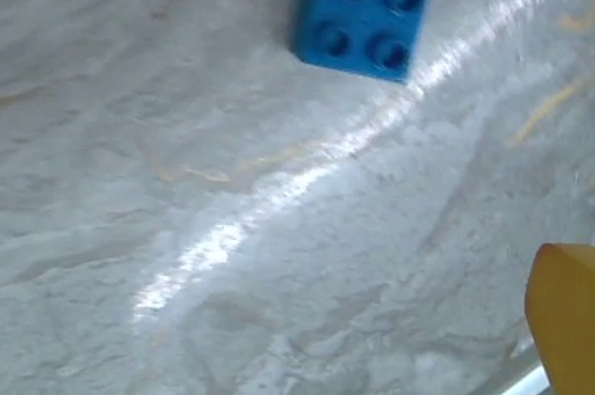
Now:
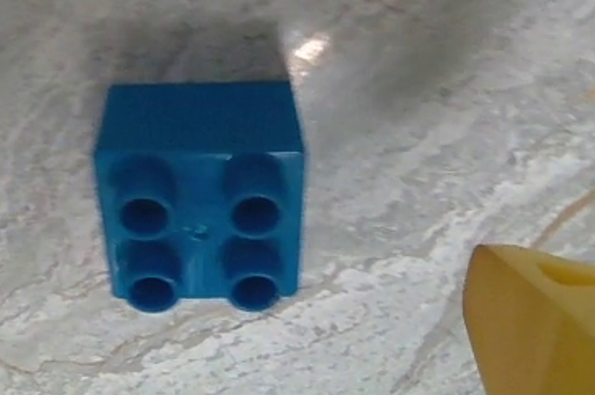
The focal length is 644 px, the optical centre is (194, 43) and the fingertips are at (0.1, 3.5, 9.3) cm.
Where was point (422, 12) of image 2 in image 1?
out of view
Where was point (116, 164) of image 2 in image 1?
out of view
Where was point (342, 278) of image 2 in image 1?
[406, 133]
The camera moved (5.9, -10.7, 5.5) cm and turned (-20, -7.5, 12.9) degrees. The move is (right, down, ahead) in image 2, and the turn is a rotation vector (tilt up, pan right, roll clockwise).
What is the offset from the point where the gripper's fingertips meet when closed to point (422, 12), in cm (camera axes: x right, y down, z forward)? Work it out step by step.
Same point in image 1: out of view, so can't triangulate
Depth: about 10.2 cm
Right of the camera = (x - centre x) * depth / focal length = (422 - 194) * 10.2 / 644 = 3.6 cm
Down from the camera = (y - centre y) * depth / focal length = (12 - 43) * 10.2 / 644 = -0.5 cm
From the fingertips = (right, down, depth) - fingertips = (3.6, -0.5, 10.2) - (0.1, 3.5, 9.3) = (3.5, -4.0, 0.9) cm
Between the fingers? no
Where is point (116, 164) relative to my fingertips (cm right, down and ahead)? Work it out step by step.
Same point in image 1: out of view, so can't triangulate
Depth: about 9.5 cm
Right of the camera = (x - centre x) * depth / focal length = (116 - 194) * 9.5 / 644 = -1.2 cm
Down from the camera = (y - centre y) * depth / focal length = (164 - 43) * 9.5 / 644 = 1.8 cm
From the fingertips = (right, down, depth) - fingertips = (-1.2, 1.8, 9.5) - (0.1, 3.5, 9.3) = (-1.3, -1.7, 0.2) cm
Between the fingers? maybe
